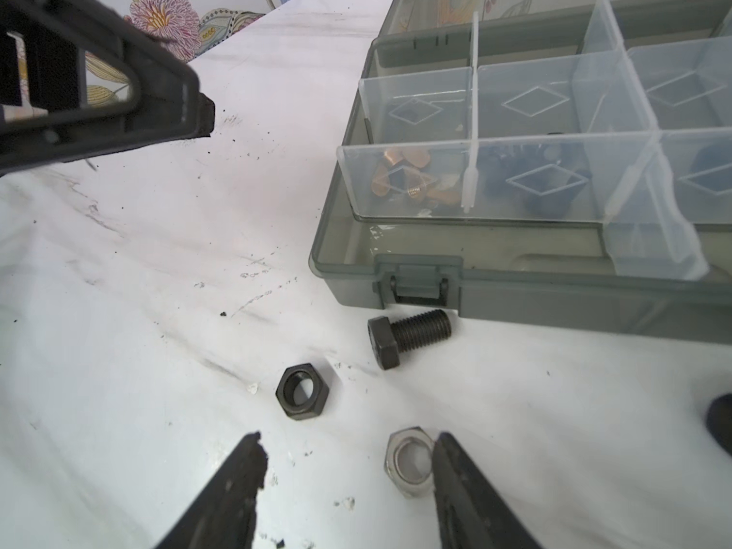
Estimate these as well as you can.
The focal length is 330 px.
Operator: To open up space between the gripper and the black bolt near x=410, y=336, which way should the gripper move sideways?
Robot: left
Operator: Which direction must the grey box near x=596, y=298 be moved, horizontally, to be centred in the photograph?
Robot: left
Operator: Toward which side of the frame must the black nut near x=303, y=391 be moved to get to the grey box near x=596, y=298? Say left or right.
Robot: right
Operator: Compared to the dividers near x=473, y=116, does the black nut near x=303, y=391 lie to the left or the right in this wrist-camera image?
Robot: left
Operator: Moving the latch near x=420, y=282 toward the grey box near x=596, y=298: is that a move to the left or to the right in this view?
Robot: right
